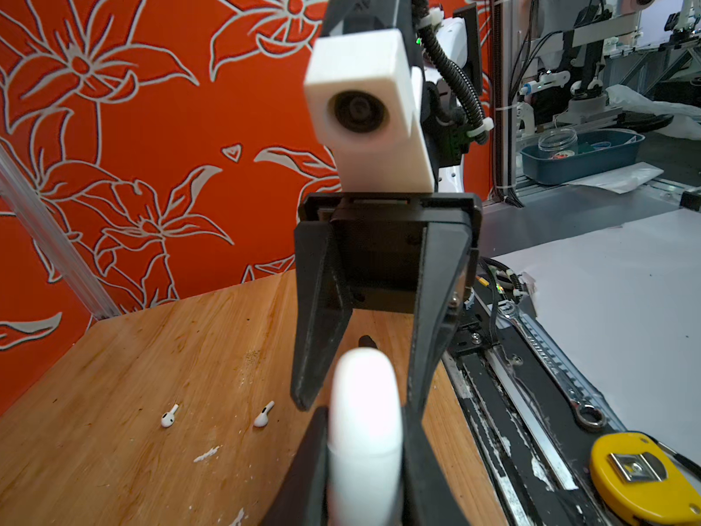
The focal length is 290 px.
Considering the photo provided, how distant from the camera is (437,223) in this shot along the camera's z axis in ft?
0.454

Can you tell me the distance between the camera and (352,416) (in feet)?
0.246

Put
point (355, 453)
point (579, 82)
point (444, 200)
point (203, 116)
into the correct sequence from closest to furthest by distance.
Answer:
point (355, 453) < point (444, 200) < point (203, 116) < point (579, 82)

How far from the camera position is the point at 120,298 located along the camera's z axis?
771mm

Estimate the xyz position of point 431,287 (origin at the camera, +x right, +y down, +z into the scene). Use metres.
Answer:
(0.035, 0.009, 0.124)

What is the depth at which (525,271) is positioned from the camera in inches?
17.84

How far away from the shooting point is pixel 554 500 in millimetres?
236

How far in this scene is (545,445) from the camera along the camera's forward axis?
26.7cm

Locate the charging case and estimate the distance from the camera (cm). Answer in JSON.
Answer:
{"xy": [364, 410], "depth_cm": 7.6}

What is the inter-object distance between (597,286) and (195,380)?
1.961 feet

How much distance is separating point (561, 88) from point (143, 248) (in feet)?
4.796

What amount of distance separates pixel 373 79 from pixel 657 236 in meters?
0.602

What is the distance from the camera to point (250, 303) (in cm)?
60.3

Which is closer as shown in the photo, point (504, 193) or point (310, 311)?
point (310, 311)

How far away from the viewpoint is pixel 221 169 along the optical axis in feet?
2.127

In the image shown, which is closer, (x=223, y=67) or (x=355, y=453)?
(x=355, y=453)

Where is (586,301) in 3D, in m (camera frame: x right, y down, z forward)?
(0.317, 0.048, 0.384)

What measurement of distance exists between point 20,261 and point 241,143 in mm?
495
